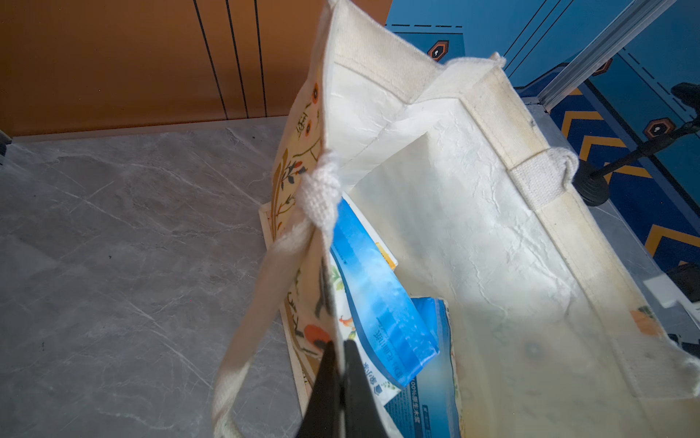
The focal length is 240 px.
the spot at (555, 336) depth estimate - 0.209 meters
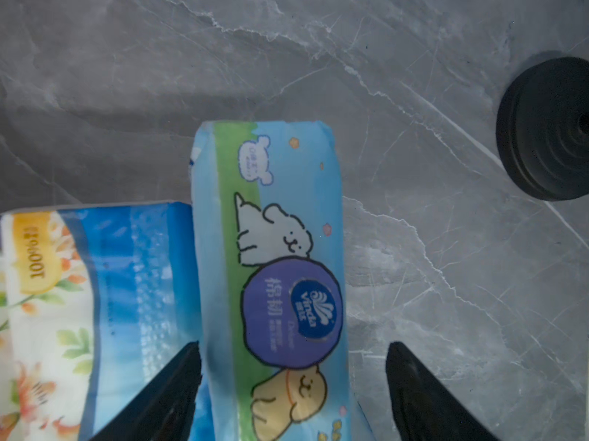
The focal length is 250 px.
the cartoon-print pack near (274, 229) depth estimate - 0.092 meters
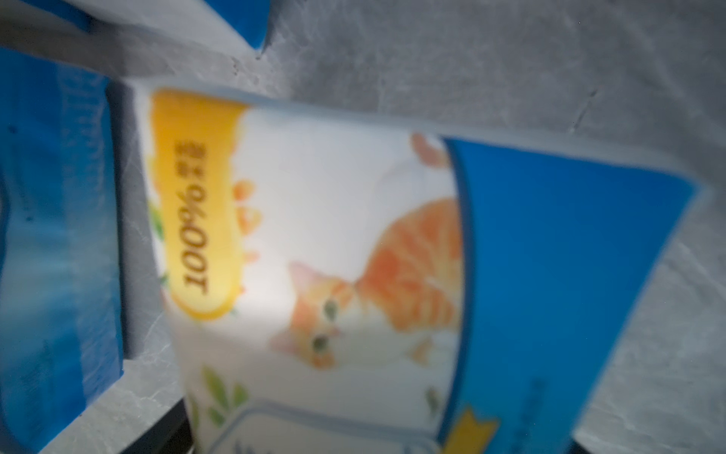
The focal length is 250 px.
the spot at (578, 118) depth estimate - 0.089 meters
